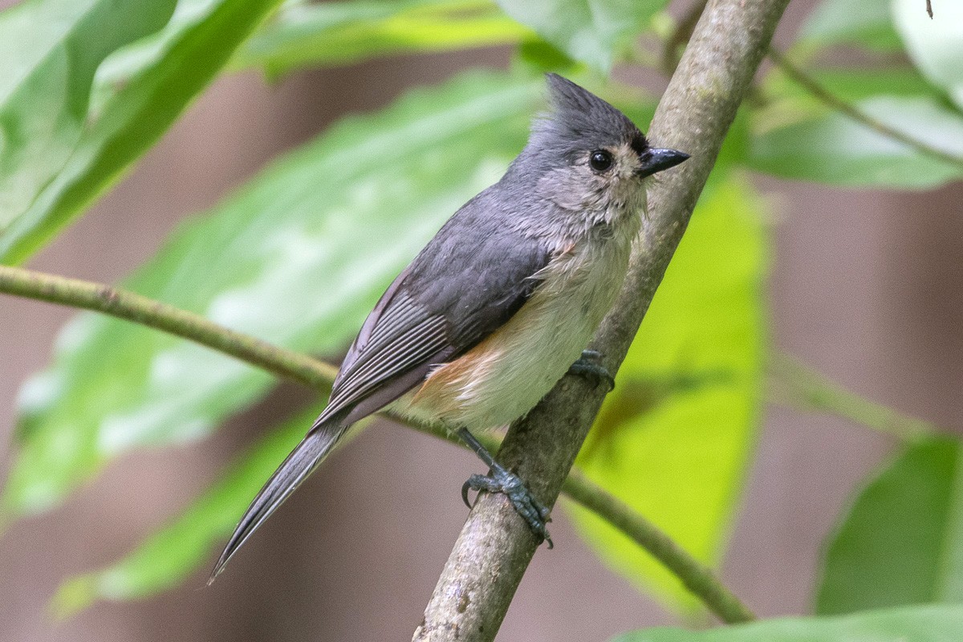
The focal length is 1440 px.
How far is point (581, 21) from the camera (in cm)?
24.4
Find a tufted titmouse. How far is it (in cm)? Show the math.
Location: (496, 300)
Endpoints: (211, 578), (639, 131)
Size in the image = √((639 - 211)² + (578 - 131)²) = 619 px
Real size ≈ 12.9 cm
Distance = focal length × real size / size in the image = 1440 × 12.9 / 619 = 30.0 cm
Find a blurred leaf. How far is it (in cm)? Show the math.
Location: (685, 396)
Endpoints: (639, 583), (741, 182)
Size in the image = √((741 - 639)² + (583 - 182)²) = 414 px
Real size ≈ 11.0 cm
Distance = focal length × real size / size in the image = 1440 × 11.0 / 414 = 38.3 cm
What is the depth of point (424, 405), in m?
0.307
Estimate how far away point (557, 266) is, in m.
0.296
